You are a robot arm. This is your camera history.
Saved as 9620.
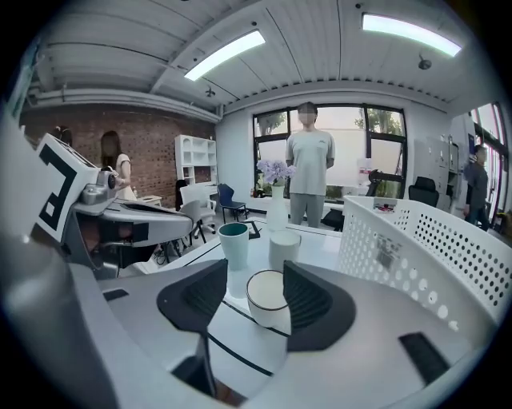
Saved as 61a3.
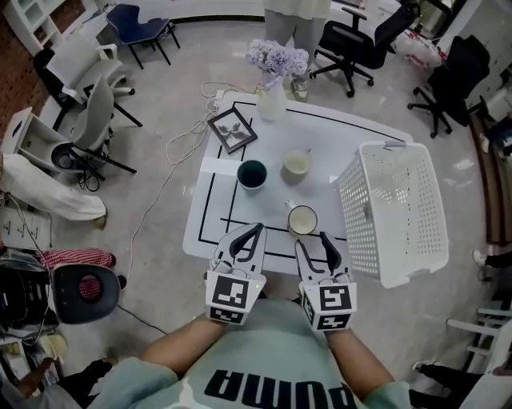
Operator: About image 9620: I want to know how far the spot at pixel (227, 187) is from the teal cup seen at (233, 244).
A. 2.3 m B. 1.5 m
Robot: A
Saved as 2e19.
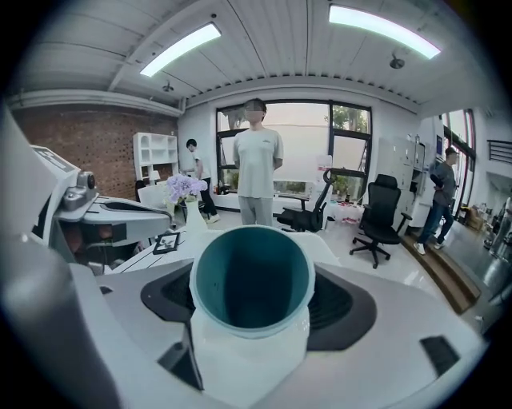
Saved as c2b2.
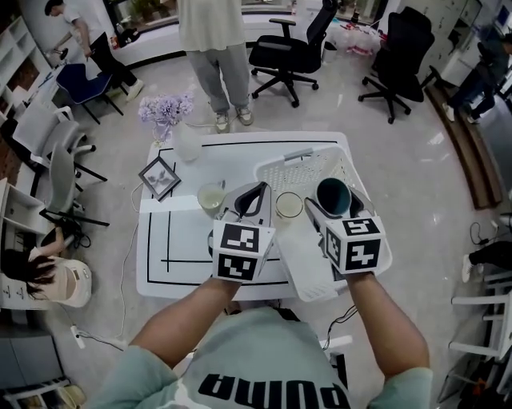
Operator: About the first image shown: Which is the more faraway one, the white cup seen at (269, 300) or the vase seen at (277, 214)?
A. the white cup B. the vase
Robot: B
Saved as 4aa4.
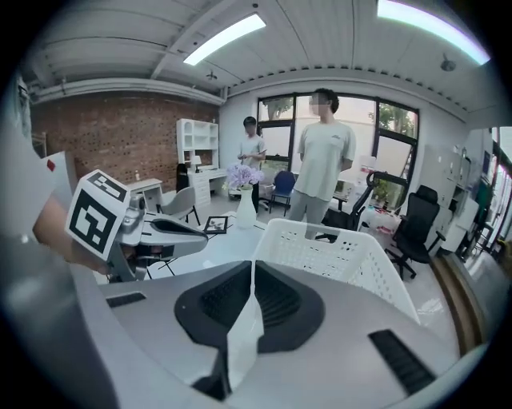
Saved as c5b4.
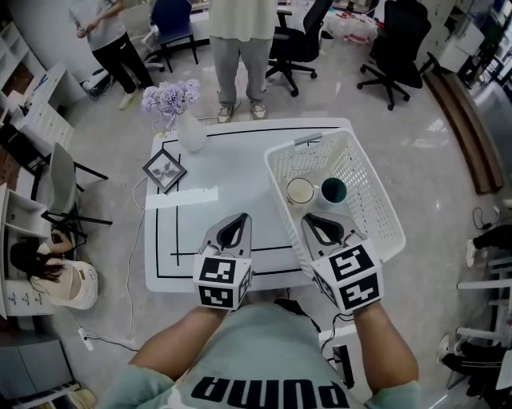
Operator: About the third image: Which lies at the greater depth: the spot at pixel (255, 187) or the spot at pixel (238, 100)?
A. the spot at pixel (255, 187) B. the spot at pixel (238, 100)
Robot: B
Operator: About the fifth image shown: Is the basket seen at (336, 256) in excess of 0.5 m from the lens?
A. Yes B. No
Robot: B
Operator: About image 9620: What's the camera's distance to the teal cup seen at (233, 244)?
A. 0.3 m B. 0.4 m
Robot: A
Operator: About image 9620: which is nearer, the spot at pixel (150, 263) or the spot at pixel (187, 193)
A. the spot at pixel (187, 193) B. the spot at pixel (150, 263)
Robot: B
